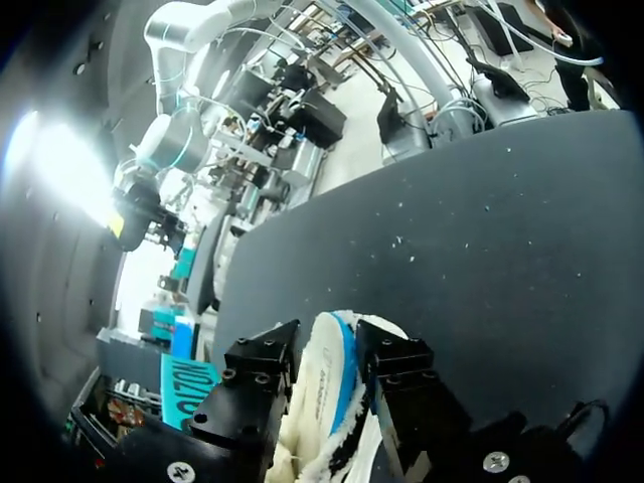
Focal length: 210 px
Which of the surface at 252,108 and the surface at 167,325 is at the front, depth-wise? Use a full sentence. Of the surface at 167,325 and the surface at 252,108, the one nearer the lens is the surface at 167,325.
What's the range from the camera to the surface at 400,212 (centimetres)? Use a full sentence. The range from the camera to the surface at 400,212 is 19.7 cm.
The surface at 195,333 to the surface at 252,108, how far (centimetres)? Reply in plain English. Straight-line distance, the surface at 195,333 to the surface at 252,108: 204.4 cm.
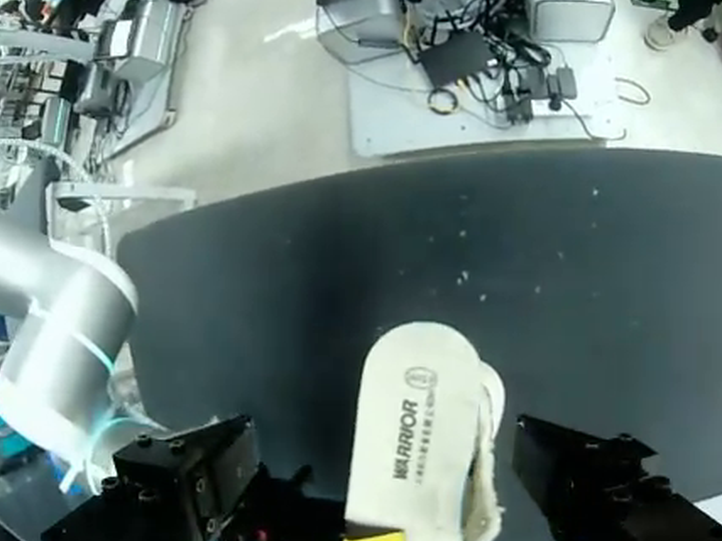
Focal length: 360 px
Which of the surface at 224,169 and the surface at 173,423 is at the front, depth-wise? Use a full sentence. Of the surface at 173,423 and the surface at 224,169, the one nearer the lens is the surface at 173,423.
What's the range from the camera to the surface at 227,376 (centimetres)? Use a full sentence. The range from the camera to the surface at 227,376 is 42.4 cm.
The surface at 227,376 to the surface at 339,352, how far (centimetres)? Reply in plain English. Straight-line distance, the surface at 227,376 to the surface at 339,352: 17.3 cm.
